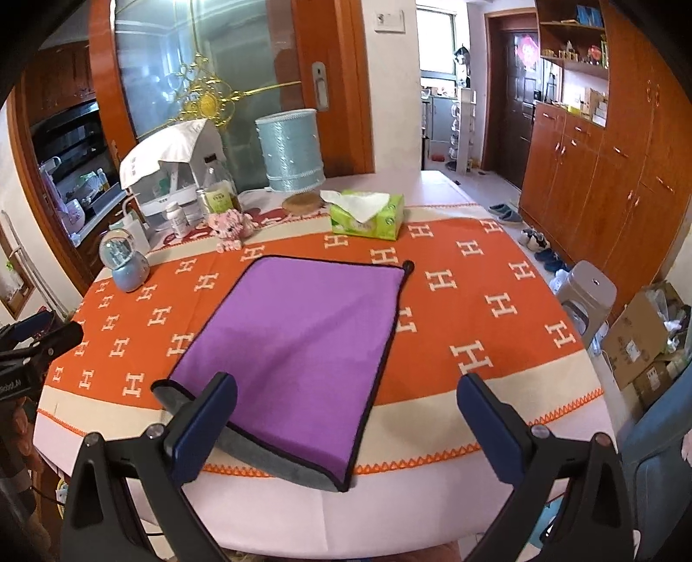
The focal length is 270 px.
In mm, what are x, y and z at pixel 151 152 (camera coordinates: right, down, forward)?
(-538, -398, 496)

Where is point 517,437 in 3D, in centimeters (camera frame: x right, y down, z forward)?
(5.8, 4.7, 6.6)

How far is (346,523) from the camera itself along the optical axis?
0.20 m

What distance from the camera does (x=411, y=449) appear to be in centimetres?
24.8

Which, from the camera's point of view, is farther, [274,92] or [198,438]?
[274,92]

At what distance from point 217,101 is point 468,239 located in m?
0.81

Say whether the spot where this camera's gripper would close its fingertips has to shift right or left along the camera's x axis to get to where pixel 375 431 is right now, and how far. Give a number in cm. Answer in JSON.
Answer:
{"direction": "right", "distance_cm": 3.1}

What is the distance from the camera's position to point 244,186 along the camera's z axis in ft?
2.67

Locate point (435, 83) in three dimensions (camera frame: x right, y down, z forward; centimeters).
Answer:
(116.4, -280.0, 247.3)

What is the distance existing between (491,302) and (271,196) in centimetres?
65.8

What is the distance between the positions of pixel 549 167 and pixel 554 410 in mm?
2012

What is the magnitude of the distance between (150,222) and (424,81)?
11.500 feet

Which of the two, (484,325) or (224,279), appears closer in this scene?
(484,325)

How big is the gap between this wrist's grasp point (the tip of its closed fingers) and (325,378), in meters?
0.20

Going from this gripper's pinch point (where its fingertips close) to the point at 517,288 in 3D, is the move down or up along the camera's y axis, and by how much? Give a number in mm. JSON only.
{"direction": "up", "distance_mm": 53}

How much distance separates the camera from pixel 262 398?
30.1 cm

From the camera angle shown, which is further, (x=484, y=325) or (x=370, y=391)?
(x=484, y=325)

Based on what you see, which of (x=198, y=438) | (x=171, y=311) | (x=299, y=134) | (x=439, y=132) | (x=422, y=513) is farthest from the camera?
(x=439, y=132)

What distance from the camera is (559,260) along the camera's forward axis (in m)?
1.44

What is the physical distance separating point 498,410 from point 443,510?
0.21m

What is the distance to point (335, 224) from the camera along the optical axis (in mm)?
519

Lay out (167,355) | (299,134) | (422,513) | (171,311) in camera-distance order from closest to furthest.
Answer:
(422,513)
(167,355)
(171,311)
(299,134)

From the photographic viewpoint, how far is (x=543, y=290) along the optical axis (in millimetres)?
380

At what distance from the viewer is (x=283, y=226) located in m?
0.59

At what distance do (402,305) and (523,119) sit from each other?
120.12 inches

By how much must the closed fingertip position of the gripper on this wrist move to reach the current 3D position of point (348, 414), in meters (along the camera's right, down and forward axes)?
(0.001, 0.097, 0.152)

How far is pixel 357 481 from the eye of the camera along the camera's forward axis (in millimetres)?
229
